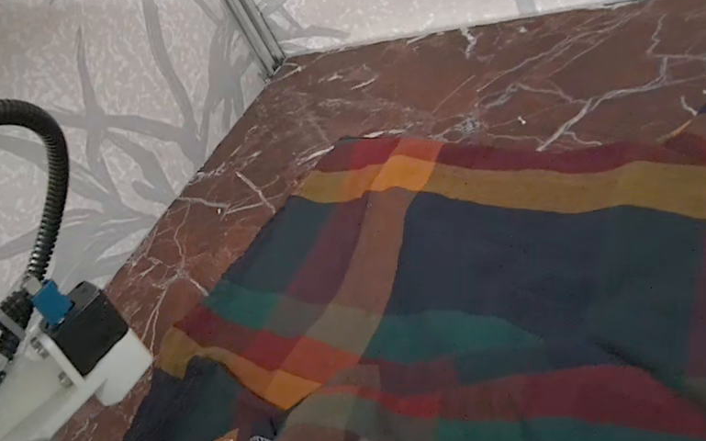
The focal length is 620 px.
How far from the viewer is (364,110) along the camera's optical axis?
2.354ft

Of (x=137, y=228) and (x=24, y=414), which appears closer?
(x=24, y=414)

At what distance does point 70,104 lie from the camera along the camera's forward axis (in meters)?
0.729

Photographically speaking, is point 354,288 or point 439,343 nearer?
point 439,343

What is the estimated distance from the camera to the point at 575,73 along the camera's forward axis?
60.2 cm

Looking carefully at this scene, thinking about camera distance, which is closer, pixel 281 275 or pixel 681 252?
pixel 681 252

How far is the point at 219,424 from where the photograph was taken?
47.5cm

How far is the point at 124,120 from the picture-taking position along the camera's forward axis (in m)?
0.792

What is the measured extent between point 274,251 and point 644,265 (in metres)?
0.295

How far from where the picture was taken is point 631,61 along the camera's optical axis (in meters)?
0.579

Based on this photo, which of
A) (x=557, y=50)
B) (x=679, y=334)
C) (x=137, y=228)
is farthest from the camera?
(x=137, y=228)

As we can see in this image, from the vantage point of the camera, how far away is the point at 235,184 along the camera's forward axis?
2.390 feet

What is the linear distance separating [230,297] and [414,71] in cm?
32.4

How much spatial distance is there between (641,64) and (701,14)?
65 millimetres

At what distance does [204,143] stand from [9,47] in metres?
0.319

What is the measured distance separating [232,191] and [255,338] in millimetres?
231

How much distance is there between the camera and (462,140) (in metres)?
0.606

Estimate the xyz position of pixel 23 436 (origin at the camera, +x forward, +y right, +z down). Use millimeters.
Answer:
(272, -150, 93)

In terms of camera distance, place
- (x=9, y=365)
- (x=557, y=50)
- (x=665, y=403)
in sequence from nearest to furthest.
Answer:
(x=9, y=365) < (x=665, y=403) < (x=557, y=50)

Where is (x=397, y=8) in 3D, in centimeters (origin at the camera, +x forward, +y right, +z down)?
(80.8, 5.2, -25.6)

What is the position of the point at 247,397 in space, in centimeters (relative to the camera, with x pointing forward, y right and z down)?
(47.9, -8.3, 12.1)

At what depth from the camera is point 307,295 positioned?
1.807 ft

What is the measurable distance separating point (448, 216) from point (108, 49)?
50.4 centimetres
